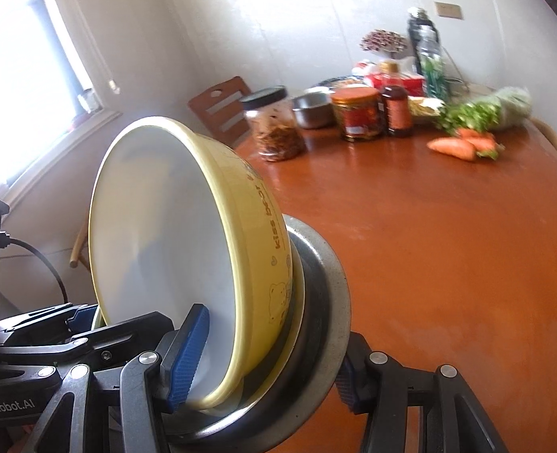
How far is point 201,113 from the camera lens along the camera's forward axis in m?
1.039

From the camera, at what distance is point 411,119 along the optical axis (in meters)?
0.408

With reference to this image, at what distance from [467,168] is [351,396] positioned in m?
0.407

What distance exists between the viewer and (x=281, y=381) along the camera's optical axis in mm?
74

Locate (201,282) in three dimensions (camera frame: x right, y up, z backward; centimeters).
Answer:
(-4.0, -2.9, -12.1)

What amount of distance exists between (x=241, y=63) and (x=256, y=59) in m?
0.098

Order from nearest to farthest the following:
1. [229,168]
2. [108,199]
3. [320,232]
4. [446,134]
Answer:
1. [229,168]
2. [108,199]
3. [320,232]
4. [446,134]

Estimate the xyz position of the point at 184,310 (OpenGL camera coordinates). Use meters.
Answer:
(-0.051, -0.045, -0.123)

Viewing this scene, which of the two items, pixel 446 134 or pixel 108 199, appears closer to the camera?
pixel 108 199

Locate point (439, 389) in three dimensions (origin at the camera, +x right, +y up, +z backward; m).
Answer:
(0.052, -0.049, -0.052)

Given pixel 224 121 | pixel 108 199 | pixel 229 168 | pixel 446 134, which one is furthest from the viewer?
pixel 224 121

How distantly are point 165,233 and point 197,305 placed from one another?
0.145 ft

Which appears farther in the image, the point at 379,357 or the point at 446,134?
the point at 446,134

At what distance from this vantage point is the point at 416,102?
0.501 m

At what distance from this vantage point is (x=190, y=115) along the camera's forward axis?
1.267m

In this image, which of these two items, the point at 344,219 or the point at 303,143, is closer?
the point at 344,219

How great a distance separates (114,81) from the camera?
0.797 metres

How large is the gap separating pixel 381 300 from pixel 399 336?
40mm

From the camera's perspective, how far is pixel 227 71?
4.012 ft

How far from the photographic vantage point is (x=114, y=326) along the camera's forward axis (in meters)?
0.088

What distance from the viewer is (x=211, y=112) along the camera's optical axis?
1.151m

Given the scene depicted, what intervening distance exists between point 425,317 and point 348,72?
1187 millimetres

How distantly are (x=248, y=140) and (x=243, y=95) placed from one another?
80.0 centimetres
